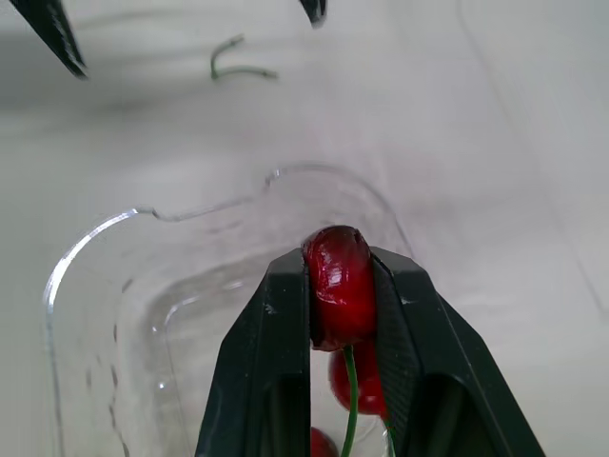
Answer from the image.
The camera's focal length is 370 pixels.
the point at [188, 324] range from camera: 21.1 cm
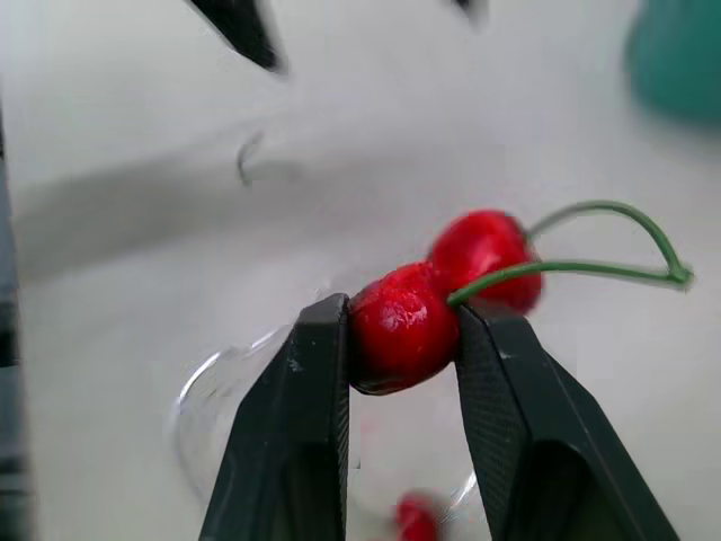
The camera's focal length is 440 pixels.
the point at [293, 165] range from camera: 36.3 cm
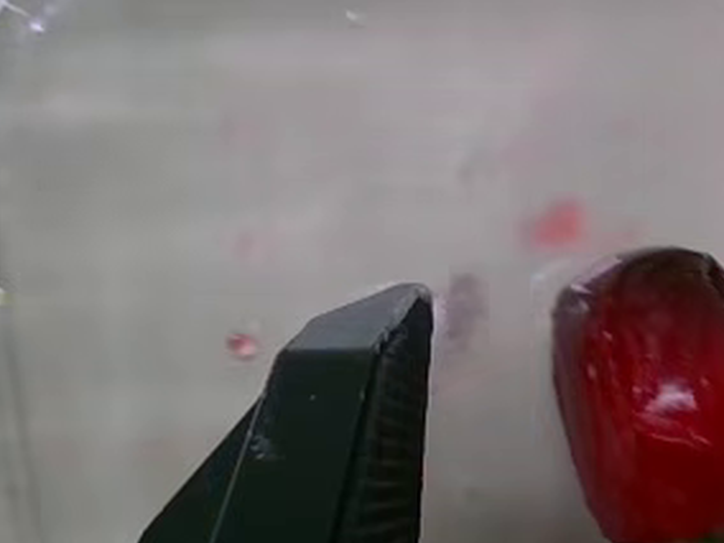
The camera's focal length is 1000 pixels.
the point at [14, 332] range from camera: 11.7 cm
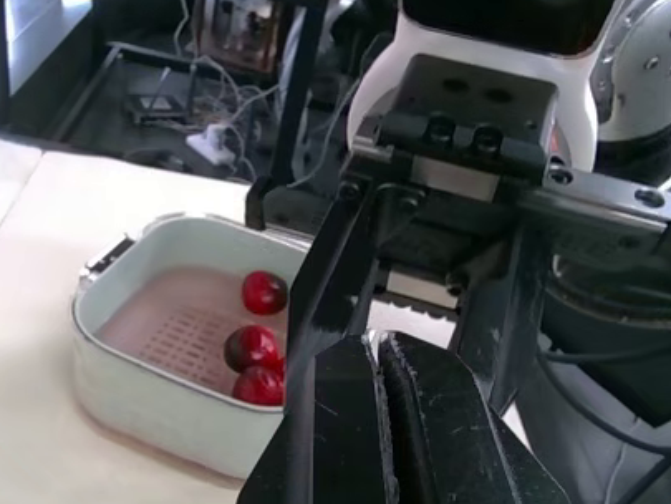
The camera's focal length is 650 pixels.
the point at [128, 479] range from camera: 33.6 cm
